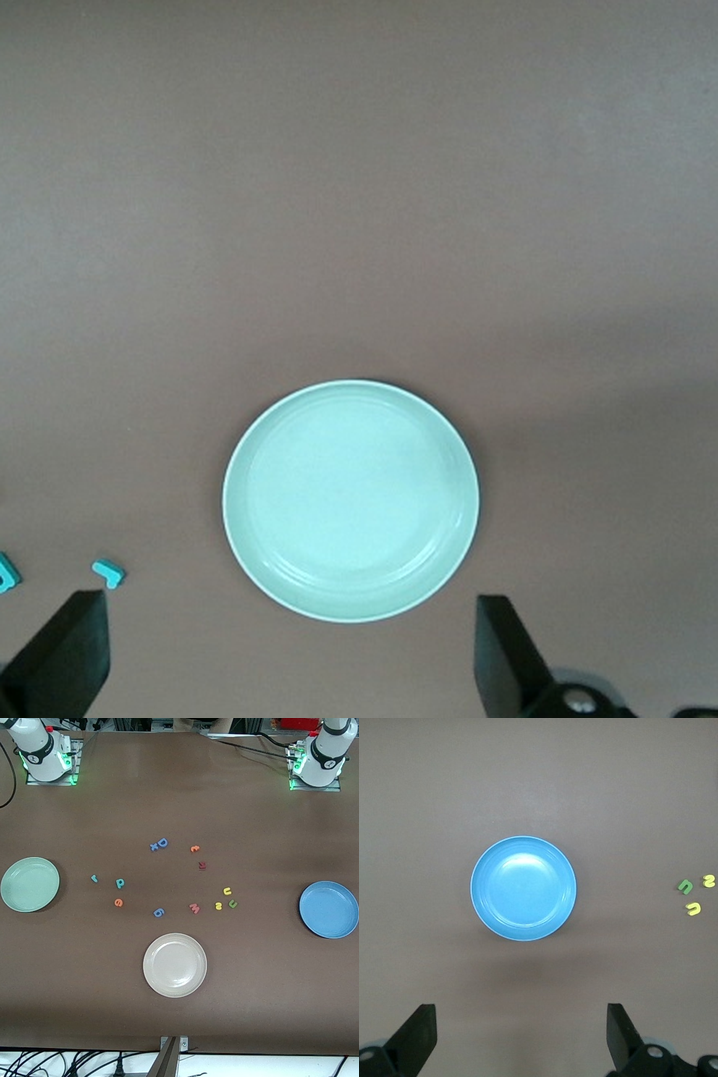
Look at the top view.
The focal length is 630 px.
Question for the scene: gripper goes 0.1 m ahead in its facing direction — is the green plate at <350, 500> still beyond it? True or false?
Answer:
True
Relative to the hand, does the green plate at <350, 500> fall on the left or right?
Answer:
Right
